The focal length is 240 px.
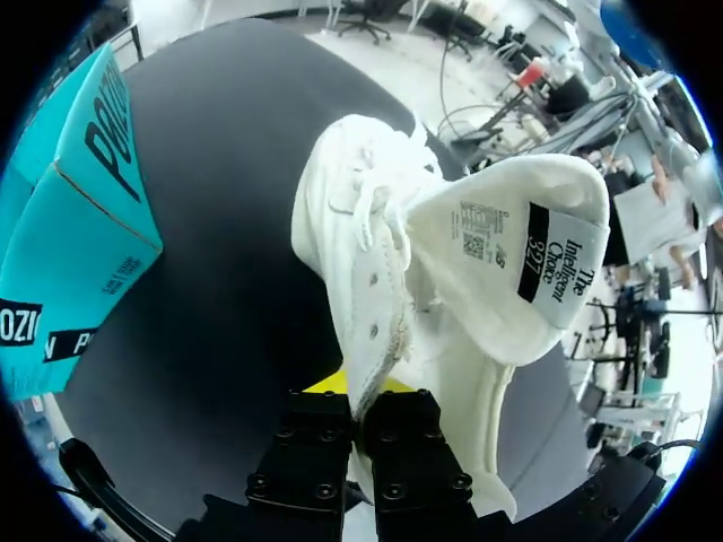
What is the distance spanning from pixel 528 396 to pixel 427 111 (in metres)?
1.890

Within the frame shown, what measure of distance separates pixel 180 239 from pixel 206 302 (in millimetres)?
68

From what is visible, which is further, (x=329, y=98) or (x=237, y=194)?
(x=329, y=98)

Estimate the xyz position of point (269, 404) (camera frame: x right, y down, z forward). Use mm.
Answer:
(-79, 110, 173)

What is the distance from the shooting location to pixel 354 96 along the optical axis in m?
0.271

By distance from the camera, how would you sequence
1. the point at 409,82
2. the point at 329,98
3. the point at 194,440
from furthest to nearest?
the point at 409,82 → the point at 329,98 → the point at 194,440

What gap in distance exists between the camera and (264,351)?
183 millimetres

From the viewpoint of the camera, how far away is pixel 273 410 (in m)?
0.173

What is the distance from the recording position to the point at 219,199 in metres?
0.195

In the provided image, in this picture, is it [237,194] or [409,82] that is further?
[409,82]

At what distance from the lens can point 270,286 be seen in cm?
19.5

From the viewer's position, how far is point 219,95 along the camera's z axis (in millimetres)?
215

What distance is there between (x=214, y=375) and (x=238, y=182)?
0.604 ft

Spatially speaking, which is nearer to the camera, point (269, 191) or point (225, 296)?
point (225, 296)

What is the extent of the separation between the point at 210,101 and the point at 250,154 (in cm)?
14.1

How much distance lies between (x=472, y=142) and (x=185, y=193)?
3.806ft

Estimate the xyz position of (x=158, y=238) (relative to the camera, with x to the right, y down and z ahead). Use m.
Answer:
(-0.193, -0.037, 0.164)

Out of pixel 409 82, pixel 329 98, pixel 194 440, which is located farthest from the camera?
pixel 409 82

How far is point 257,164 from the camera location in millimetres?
212

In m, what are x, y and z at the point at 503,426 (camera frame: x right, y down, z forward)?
(0.191, 0.202, 0.234)

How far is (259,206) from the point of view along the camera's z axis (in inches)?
8.07

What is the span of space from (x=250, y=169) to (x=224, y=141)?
0.060 meters

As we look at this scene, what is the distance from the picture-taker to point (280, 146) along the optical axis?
22.3 cm
